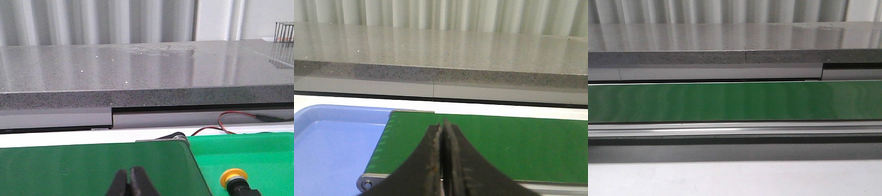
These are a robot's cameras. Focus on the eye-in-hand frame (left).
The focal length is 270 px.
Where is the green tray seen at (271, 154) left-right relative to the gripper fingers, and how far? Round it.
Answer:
To line the gripper up with the green tray seen at (271, 154), it needs to move 25 centimetres right.
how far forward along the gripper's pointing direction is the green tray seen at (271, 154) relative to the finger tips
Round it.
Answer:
Along where the gripper points, the separation between its tips and the green tray seen at (271, 154) is 33 centimetres.
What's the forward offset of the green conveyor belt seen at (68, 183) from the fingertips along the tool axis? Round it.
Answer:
For the fingertips to be even with the green conveyor belt seen at (68, 183), the arm must advance 17 centimetres.
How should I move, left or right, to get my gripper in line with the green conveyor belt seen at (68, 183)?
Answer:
To center on the green conveyor belt seen at (68, 183), the arm must translate left.
